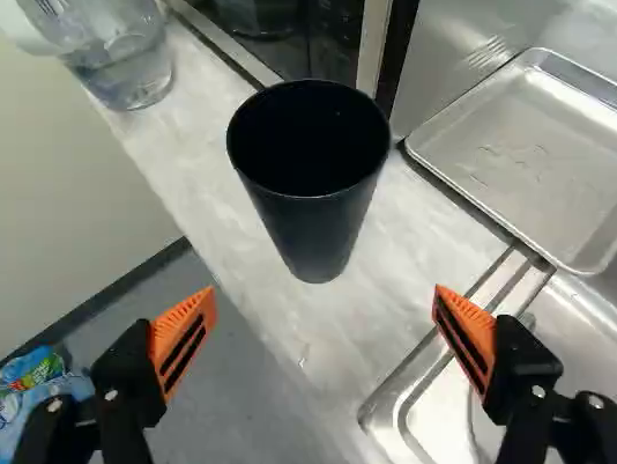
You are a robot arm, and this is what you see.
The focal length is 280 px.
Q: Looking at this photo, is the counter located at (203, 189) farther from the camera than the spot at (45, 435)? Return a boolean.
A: True
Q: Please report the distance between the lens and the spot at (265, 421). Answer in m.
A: The spot at (265, 421) sits about 1.017 m away.
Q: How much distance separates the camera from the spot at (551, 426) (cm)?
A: About 9.0 cm.
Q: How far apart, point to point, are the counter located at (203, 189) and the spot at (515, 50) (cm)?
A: 46.8 cm
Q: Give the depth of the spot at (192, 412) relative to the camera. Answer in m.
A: Around 1.056 m.
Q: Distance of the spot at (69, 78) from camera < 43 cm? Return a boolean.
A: False
